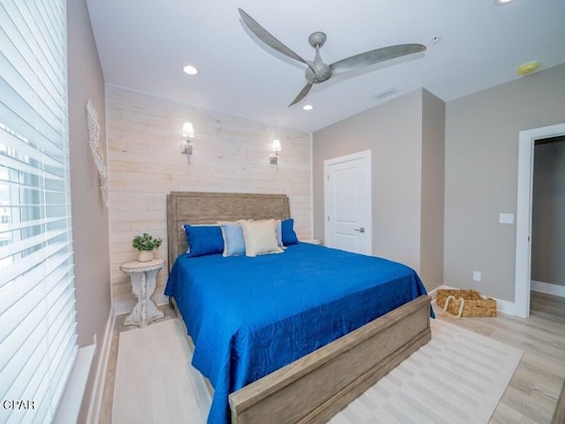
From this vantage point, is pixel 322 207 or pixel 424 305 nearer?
pixel 424 305

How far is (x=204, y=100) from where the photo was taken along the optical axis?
299 centimetres

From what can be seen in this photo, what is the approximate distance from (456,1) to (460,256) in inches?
111

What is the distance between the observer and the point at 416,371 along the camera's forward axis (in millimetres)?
1776

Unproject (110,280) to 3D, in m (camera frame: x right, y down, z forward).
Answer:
(-1.95, 0.78, 2.58)

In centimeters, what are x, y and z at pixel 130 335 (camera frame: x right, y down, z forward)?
(-151, 122, 226)

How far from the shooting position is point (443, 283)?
3.26 metres

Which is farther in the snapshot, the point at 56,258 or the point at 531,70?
the point at 531,70

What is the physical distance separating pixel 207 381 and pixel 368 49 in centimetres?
308

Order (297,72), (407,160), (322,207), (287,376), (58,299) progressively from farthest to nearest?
(322,207) > (407,160) > (297,72) > (287,376) > (58,299)

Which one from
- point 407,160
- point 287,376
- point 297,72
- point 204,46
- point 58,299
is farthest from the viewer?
point 407,160

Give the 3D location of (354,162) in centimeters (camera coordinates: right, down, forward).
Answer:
(113, -78, 359)

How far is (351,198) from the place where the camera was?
367 centimetres

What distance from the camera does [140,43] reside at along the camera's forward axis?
199cm

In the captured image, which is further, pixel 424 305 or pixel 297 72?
pixel 297 72

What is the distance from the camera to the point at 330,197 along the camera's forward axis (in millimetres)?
4002

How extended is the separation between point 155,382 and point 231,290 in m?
0.94

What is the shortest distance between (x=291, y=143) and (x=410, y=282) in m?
2.92

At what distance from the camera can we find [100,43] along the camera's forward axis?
6.52ft

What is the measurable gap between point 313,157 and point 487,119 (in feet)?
8.01

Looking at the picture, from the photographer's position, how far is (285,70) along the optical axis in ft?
7.79

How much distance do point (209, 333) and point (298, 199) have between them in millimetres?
3090

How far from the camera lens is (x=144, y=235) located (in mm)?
2636
